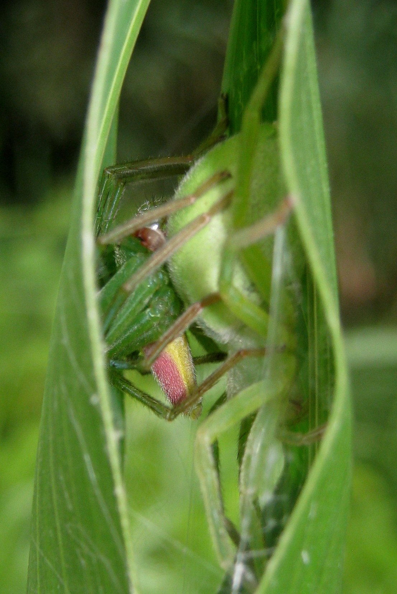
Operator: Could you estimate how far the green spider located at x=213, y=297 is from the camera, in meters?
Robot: 0.056 meters
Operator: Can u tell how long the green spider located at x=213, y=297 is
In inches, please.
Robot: 1.3 inches
